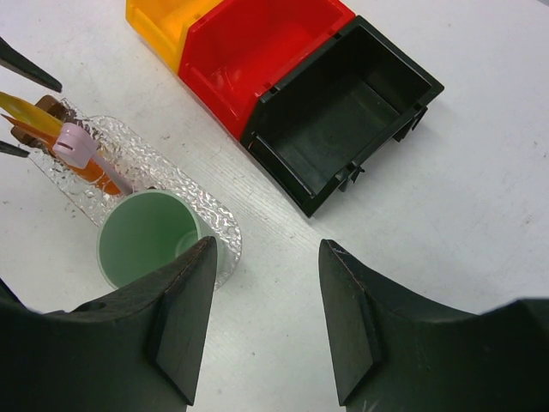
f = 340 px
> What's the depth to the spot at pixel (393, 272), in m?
Estimated at 0.37 meters.
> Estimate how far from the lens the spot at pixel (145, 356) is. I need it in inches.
I'd estimate 3 inches.
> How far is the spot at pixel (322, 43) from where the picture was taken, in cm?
I'd say 35 centimeters.
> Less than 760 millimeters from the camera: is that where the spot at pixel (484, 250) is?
yes
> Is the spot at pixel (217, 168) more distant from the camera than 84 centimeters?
no
